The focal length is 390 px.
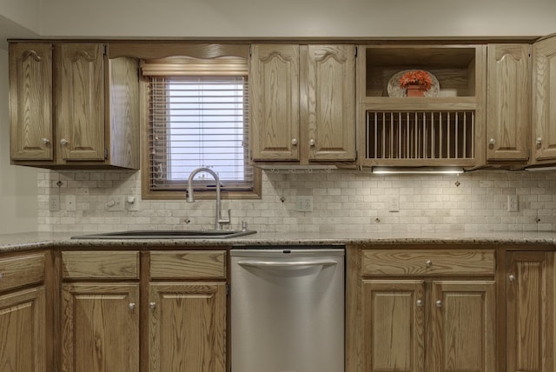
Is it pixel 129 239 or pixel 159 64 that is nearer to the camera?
pixel 129 239

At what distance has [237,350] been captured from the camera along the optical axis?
6.95ft

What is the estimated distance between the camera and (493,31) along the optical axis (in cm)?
241

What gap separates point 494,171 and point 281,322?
1.81m

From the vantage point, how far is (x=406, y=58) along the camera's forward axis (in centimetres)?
261

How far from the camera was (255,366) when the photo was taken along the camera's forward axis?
2113 mm

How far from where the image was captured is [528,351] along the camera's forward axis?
212 centimetres

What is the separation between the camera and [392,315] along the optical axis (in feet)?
6.96

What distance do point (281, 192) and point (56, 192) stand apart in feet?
5.26

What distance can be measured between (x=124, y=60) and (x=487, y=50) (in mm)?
2327

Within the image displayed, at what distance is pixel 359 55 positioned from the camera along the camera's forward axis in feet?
7.95

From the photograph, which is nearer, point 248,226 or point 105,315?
point 105,315

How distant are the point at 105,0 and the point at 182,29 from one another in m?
0.52

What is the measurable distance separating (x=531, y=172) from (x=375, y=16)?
1530 millimetres

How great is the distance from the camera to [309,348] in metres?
2.10

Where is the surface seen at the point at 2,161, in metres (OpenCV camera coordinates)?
(-1.87, -0.17, 2.64)

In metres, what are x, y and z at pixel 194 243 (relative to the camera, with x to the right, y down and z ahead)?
(-0.46, 0.32, 2.13)

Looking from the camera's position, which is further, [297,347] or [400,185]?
[400,185]

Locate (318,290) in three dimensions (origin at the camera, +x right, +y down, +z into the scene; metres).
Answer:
(0.22, 0.57, 2.11)

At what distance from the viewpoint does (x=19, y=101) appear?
7.94 ft

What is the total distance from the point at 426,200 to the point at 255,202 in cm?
119
